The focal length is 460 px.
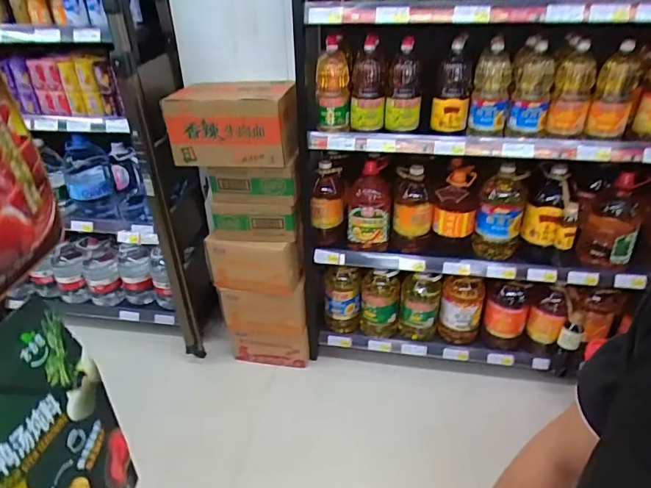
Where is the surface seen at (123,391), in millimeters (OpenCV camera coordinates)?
(-940, 684, 2120)

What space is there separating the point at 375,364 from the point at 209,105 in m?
1.170

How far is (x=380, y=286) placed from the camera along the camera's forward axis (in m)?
1.790

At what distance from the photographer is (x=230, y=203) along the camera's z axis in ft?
5.135

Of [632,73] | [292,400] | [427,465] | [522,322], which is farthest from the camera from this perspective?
[292,400]

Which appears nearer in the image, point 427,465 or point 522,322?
point 427,465

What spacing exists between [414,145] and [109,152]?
108.8 cm

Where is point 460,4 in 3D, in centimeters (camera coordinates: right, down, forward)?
(33.8, -60.0, 114.6)

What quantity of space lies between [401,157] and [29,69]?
46.82 inches

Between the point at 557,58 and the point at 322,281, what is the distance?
3.492 feet

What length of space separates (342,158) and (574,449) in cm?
128.6

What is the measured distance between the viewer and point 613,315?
5.155 feet

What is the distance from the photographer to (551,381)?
1.597 m

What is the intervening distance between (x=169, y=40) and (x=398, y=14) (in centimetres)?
71.1

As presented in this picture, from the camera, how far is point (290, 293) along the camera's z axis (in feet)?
5.728

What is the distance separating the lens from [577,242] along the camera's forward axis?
1.468 m

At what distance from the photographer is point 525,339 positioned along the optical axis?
5.600ft

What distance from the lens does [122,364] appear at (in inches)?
81.45

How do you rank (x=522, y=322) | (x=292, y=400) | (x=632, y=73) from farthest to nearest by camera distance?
(x=292, y=400) > (x=522, y=322) > (x=632, y=73)

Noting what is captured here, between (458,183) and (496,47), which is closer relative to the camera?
(496,47)

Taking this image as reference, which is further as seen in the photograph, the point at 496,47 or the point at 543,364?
the point at 543,364

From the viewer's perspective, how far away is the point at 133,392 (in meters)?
2.131

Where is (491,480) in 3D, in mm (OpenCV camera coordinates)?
(501, 715, 1381)
